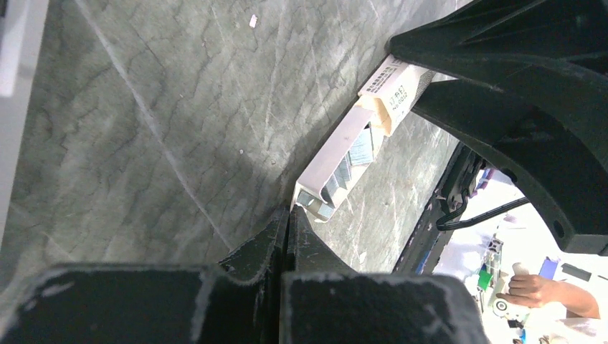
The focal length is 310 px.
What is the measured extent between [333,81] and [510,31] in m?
0.080

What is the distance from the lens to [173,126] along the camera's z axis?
3.98 inches

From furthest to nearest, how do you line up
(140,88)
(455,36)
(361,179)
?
(361,179) > (455,36) > (140,88)

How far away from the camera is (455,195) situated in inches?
13.28

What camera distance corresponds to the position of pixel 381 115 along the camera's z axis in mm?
166

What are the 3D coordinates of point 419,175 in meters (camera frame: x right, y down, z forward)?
(0.101, 0.002, 0.269)

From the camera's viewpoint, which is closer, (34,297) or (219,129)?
(34,297)

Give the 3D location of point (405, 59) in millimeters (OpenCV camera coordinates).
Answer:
(54, -61, 164)

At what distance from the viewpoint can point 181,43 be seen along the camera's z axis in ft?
0.312

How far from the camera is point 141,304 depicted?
32mm

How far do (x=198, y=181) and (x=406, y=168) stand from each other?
17.8cm

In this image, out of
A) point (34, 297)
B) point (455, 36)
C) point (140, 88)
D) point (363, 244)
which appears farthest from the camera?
point (363, 244)

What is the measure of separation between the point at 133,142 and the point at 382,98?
0.378 ft

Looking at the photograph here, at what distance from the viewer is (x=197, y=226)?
0.392ft

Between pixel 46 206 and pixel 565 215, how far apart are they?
18.4cm

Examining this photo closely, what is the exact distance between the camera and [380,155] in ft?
0.684

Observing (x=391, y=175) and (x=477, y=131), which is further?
(x=391, y=175)

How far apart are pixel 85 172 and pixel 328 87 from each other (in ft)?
0.347

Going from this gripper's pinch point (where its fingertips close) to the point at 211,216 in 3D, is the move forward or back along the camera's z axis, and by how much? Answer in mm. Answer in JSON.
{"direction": "back", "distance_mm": 26}

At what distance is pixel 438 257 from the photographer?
1.252 ft

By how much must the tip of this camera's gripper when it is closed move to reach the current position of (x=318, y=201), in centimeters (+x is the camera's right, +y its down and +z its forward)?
(1.3, -0.5, -0.1)

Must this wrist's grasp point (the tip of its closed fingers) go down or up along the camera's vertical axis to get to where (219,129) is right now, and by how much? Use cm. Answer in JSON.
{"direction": "up", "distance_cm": 3.4}

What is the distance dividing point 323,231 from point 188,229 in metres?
0.088

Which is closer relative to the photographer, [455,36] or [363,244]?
[455,36]

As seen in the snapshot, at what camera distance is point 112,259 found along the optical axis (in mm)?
99

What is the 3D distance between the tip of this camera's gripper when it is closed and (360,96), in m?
0.073

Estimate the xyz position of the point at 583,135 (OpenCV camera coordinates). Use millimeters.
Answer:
(93, -13, 102)
